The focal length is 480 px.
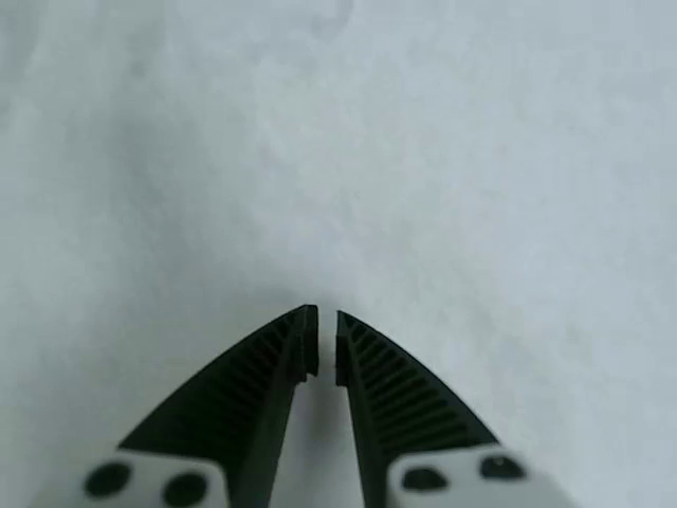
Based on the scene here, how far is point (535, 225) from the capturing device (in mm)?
134

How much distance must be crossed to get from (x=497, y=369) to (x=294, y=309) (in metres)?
0.058

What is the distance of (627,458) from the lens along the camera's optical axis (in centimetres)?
12.5

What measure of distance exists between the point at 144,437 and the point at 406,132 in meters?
0.103

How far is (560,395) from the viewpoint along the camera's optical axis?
0.129m

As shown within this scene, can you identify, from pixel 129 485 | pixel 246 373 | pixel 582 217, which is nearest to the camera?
pixel 129 485

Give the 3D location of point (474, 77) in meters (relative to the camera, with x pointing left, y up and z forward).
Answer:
(-0.036, 0.051, 0.139)

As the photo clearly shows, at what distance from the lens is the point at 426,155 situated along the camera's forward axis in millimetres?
140

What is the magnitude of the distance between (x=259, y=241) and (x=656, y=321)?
4.42 inches

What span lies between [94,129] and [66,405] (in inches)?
3.47

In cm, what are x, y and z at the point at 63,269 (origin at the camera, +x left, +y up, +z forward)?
(9.1, -0.5, 15.3)

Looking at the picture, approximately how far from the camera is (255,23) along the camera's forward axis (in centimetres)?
14.9

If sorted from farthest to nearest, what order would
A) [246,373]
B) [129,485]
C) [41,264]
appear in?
[41,264]
[246,373]
[129,485]

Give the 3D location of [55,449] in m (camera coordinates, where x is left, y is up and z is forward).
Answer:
(0.091, -0.060, 0.148)

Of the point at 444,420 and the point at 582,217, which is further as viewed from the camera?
the point at 582,217

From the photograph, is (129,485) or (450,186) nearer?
(129,485)

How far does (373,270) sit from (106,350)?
0.087m

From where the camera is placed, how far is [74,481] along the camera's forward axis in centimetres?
7.2

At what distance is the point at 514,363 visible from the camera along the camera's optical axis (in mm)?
132

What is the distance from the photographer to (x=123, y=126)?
15.4cm

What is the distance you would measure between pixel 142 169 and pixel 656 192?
0.151m

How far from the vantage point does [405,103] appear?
0.464 feet
